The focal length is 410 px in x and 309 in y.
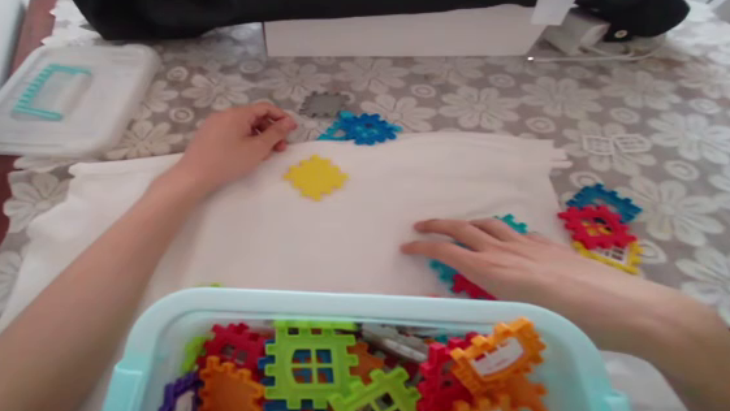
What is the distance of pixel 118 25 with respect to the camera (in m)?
0.46

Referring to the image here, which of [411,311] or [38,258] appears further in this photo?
[38,258]

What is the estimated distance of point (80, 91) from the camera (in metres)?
0.44

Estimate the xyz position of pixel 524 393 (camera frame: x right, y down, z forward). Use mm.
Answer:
(85, 138, 271)

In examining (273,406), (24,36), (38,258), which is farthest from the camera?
(24,36)

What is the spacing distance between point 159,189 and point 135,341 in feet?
0.57

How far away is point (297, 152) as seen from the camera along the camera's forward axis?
425 millimetres

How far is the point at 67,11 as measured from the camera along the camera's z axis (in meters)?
0.53

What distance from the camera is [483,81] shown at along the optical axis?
544 mm

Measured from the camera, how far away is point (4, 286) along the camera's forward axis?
325 mm

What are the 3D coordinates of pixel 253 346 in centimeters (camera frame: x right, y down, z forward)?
(-7.2, 11.9, 26.7)

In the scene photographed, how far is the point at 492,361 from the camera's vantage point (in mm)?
256

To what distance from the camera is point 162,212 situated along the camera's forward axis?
320 millimetres

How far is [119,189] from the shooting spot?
0.37 meters

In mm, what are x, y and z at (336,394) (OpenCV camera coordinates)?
(-17, 132, 234)

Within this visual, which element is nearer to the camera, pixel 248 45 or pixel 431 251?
pixel 431 251

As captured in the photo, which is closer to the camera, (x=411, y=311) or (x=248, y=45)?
(x=411, y=311)

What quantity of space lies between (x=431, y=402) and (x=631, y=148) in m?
0.43

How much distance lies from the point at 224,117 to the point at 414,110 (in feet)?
0.78

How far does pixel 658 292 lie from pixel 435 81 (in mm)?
385

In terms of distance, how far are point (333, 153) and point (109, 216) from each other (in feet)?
0.78

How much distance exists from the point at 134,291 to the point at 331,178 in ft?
0.74

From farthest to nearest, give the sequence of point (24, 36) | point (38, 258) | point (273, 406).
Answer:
point (24, 36) > point (38, 258) > point (273, 406)
